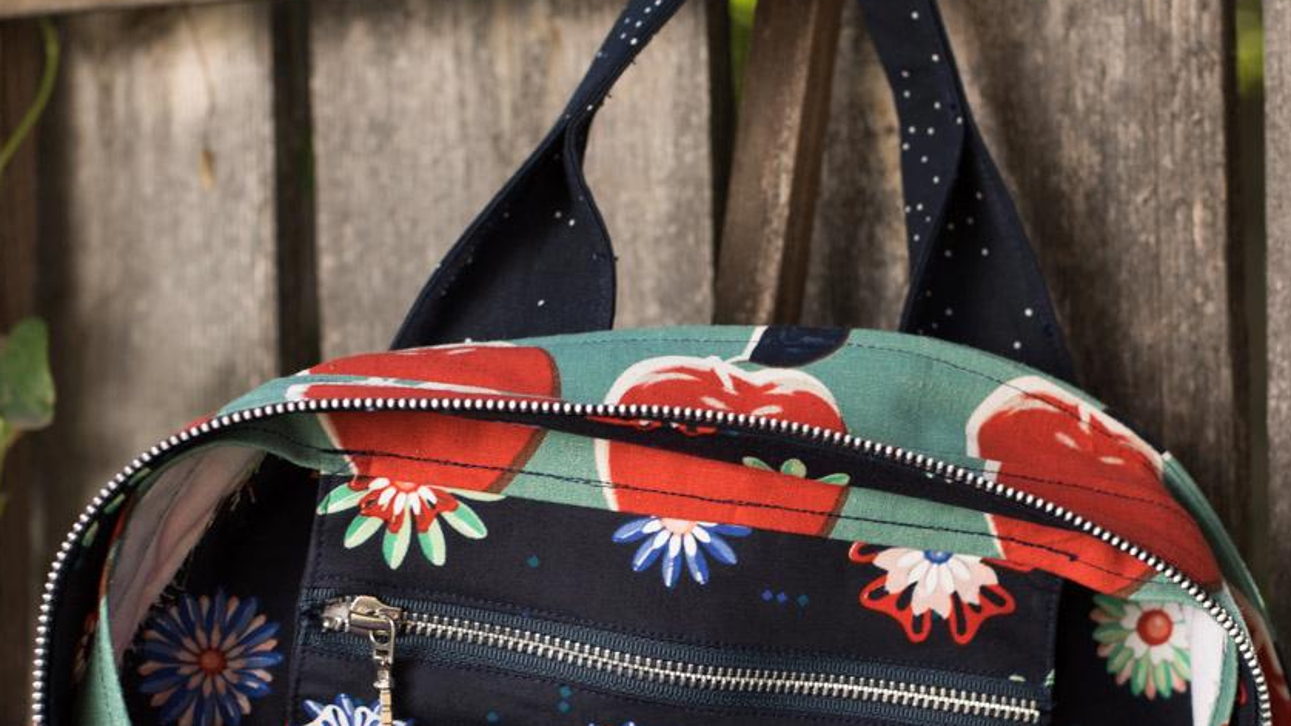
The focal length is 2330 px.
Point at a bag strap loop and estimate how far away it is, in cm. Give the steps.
Location: (938, 170)
Opposite edges: (466, 231), (982, 147)
Apparent span = √((982 − 466)² + (231 − 147)²) = 523 px
Actual span ≈ 13.4 cm
Distance from the camera = focal length × actual span / apparent span = 2330 × 13.4 / 523 = 59.7 cm
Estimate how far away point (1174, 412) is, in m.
0.623
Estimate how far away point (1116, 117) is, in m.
0.618
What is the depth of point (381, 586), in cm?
56.9
